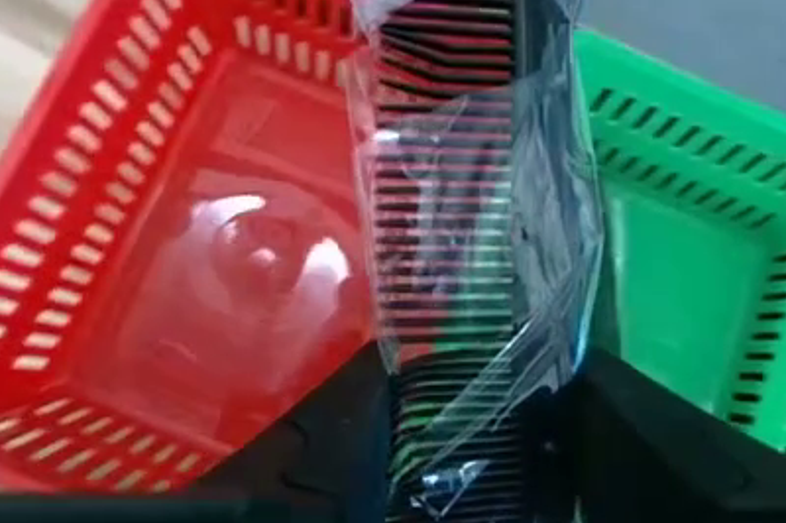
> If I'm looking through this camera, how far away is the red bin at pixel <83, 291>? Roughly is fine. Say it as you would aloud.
twenty centimetres
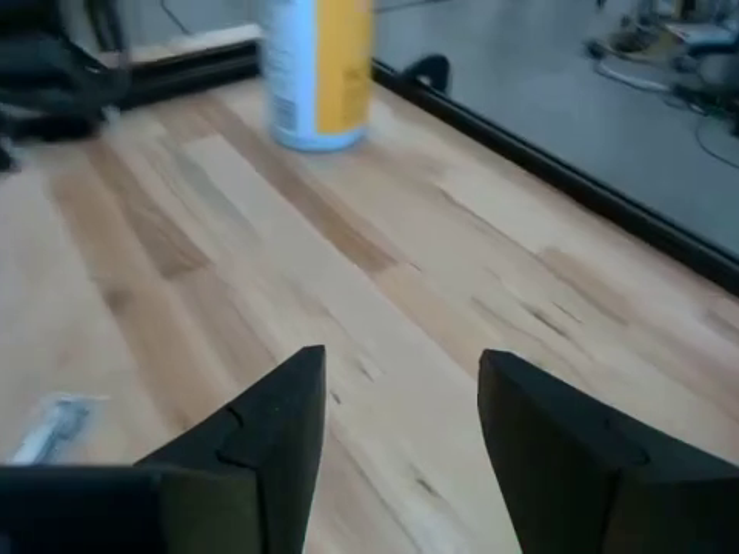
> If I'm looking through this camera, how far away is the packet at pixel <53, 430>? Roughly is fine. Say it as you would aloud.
twenty-nine centimetres
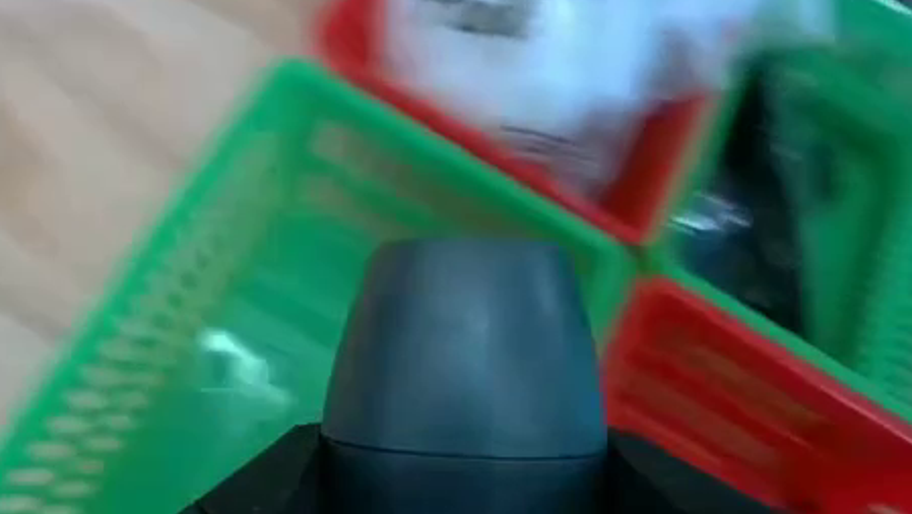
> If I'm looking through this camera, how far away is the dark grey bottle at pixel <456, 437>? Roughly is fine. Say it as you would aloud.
nine centimetres
